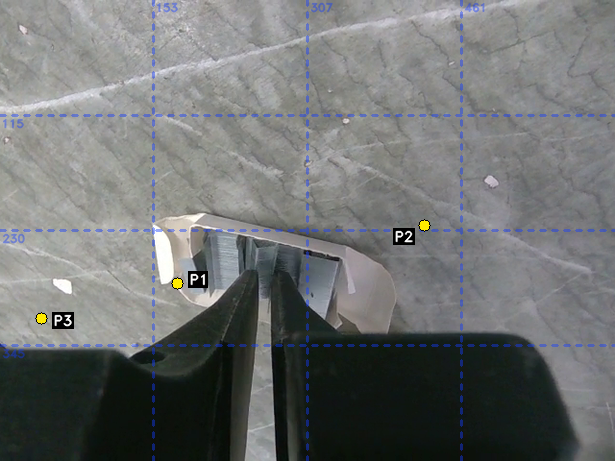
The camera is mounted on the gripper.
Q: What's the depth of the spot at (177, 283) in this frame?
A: Depth: 6.0 inches.
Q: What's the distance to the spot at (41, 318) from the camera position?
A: The spot at (41, 318) sits about 7.9 inches away.
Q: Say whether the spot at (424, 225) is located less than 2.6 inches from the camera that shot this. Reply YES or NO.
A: NO.
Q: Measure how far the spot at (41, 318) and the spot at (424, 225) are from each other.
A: It comes to 7.4 inches.
